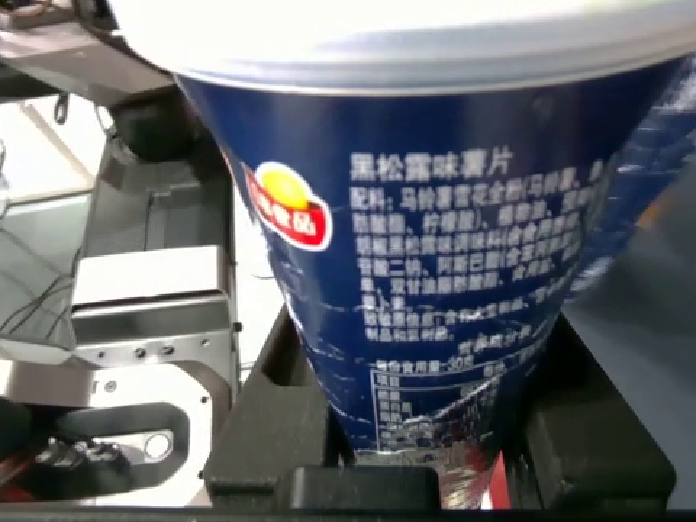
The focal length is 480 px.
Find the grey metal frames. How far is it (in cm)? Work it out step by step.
Position in the image: (147, 290)
Opposite edges: (76, 267), (234, 267)
Size in the image = 234 - 76 = 158 px
Real size ≈ 14.5 cm
Distance = focal length * real size / size in the image = 480 * 14.5 / 158 = 44.1 cm
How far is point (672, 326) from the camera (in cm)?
27.3
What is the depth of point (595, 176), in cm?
5.0
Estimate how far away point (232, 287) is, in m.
0.47
